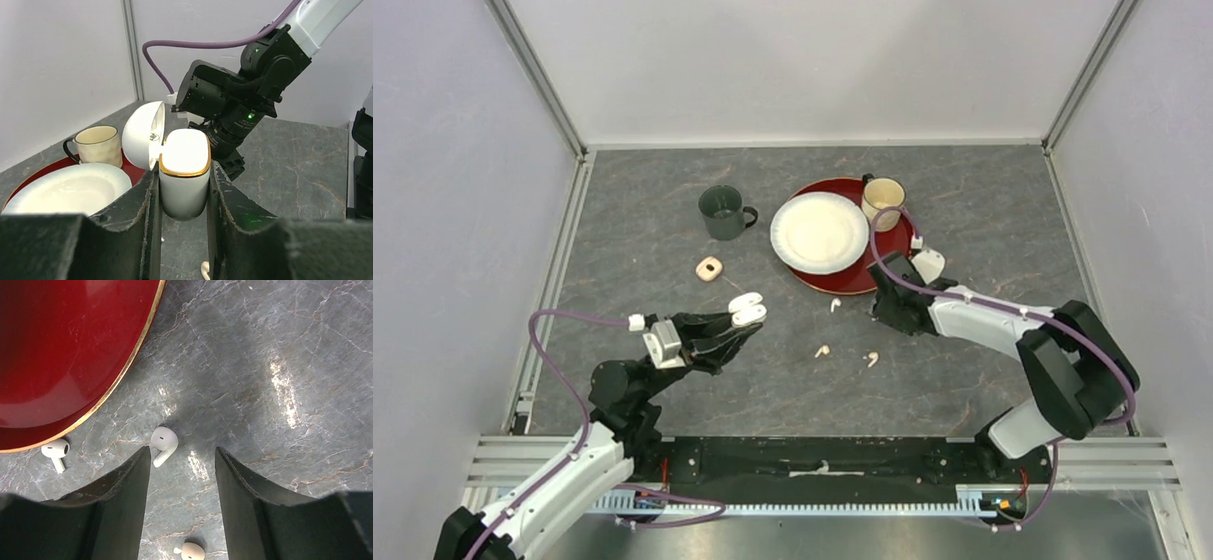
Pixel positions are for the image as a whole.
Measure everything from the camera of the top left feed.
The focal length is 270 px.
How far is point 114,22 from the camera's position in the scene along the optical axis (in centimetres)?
87.9

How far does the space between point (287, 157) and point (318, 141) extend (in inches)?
4.64

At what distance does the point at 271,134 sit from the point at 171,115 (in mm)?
320

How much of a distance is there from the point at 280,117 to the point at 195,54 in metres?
0.340

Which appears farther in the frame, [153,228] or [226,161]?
[226,161]

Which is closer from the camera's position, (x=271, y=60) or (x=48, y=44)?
(x=271, y=60)

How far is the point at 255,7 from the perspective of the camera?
0.721 meters

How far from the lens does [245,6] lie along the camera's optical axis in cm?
73.2

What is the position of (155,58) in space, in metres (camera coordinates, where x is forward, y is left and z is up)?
(0.947, 0.111, 0.290)

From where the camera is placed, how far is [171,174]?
108mm

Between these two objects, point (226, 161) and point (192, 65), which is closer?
point (192, 65)

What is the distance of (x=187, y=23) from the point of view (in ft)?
2.741

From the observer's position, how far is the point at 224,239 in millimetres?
76

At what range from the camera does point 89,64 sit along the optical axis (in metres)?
0.829

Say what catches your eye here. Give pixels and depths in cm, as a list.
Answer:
- case [184, 191]: 11.0 cm

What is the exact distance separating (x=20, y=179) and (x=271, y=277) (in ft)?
2.202

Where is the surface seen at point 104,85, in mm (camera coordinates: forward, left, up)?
(899, 275, 185)

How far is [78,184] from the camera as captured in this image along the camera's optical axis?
51.3 centimetres
